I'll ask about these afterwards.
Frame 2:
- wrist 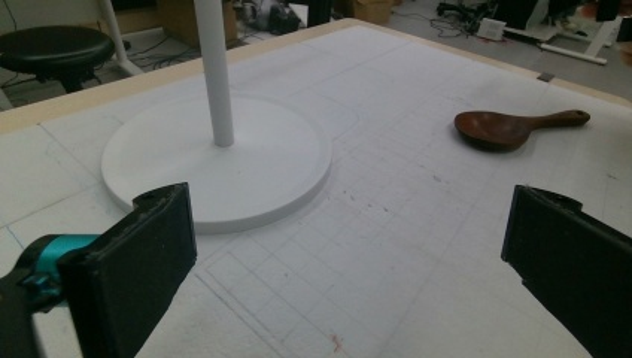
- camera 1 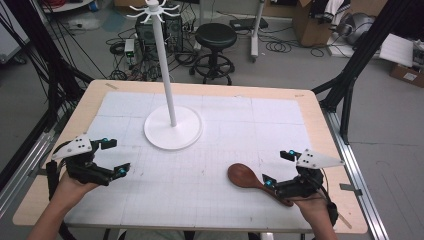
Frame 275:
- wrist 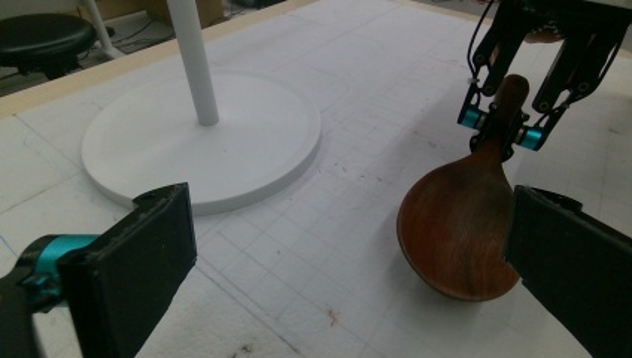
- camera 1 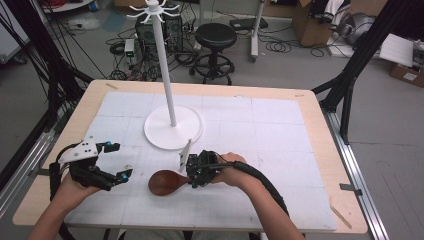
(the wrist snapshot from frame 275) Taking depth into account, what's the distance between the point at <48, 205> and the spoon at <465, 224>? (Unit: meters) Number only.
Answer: 0.287
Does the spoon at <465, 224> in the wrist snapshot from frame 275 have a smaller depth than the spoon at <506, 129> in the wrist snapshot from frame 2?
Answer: Yes.
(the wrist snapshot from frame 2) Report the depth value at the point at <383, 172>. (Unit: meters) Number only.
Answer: 0.314
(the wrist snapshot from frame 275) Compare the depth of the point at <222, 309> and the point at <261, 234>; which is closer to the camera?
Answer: point at <222, 309>
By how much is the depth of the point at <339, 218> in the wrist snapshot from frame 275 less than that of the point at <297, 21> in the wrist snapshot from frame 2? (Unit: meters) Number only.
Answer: 2.095
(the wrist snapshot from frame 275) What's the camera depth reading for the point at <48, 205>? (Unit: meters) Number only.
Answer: 0.232
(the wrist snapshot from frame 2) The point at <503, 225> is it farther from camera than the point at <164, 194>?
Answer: Yes.
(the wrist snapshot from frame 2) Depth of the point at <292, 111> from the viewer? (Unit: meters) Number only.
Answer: 0.366
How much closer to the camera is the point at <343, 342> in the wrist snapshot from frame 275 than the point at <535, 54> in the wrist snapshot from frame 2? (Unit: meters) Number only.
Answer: 2.594
